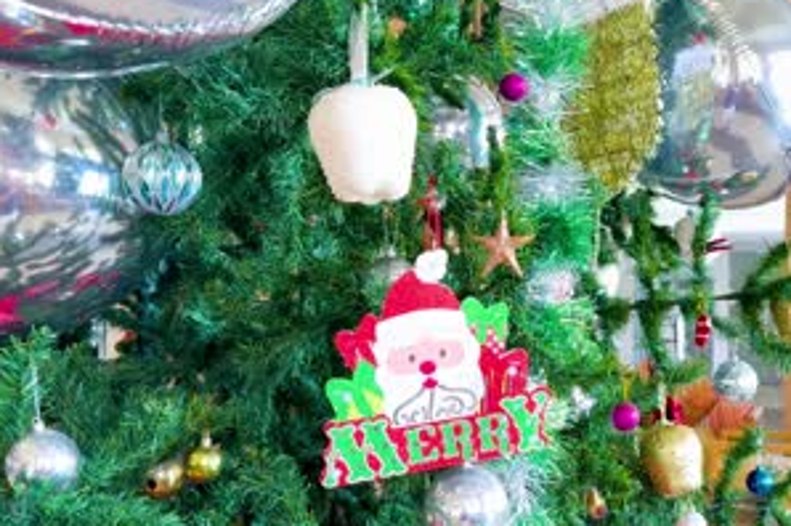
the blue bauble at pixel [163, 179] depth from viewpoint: 4 feet
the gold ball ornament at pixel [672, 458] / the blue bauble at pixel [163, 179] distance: 2 feet
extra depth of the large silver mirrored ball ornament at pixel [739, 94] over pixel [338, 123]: 2 feet
